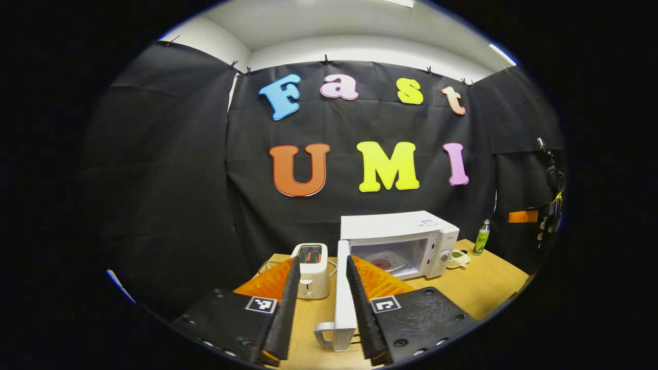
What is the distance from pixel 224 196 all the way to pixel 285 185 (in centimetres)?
31.4

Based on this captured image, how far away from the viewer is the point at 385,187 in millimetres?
783

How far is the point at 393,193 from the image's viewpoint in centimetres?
78.0

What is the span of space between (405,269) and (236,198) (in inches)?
33.03

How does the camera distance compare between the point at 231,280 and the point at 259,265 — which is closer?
the point at 231,280

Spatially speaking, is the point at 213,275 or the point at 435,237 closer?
the point at 435,237

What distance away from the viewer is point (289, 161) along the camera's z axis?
0.769 m

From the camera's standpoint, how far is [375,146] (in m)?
0.777

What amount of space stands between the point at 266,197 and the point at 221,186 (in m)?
0.240

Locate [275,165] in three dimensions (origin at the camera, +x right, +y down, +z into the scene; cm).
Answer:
(-25.1, -12.7, 76.3)

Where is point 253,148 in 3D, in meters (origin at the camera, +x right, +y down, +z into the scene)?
(-0.374, -0.229, 0.744)

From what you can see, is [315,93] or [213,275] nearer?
[213,275]

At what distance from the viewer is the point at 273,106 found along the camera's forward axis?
760 mm

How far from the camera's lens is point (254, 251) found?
2.506ft

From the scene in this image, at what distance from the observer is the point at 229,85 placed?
0.646m

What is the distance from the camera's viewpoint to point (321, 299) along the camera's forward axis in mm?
403

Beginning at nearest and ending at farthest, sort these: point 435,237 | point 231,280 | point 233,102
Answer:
point 435,237 < point 231,280 < point 233,102

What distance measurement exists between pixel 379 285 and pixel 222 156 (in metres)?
0.856

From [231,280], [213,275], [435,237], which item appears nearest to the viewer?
[435,237]

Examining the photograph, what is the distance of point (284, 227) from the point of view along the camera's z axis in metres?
0.763

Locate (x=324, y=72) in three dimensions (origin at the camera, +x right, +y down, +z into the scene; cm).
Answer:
(-2.0, -79.3, 75.4)

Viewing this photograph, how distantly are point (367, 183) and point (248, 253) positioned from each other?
763 millimetres

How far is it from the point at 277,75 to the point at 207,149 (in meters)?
0.649
